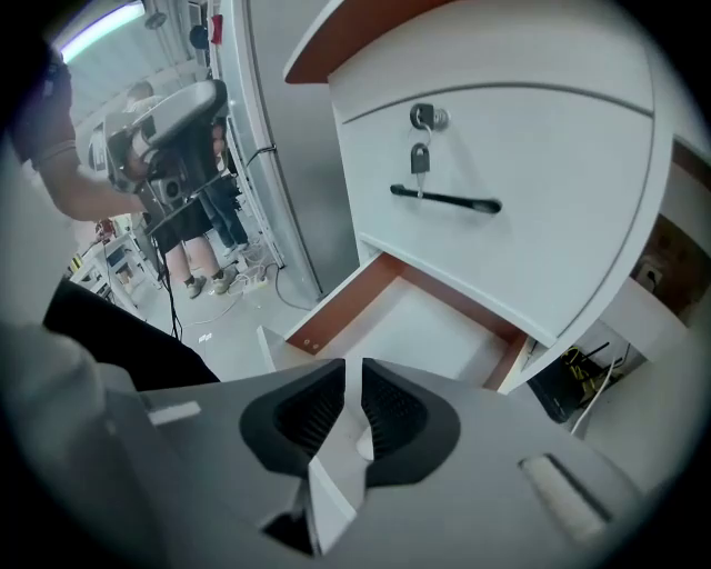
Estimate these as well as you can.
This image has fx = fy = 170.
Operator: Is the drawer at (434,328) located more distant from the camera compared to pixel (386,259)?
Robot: no
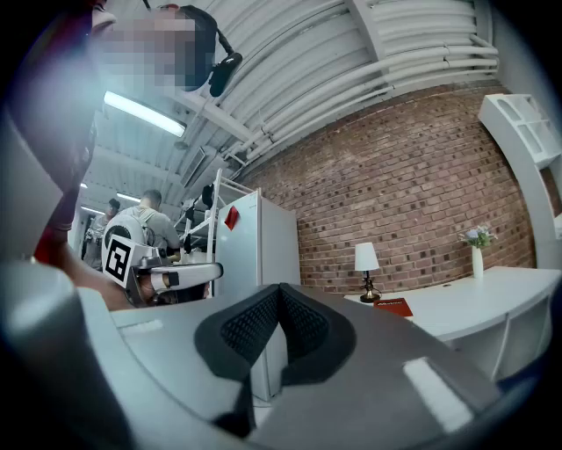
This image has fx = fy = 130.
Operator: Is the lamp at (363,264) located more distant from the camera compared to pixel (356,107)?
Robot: no
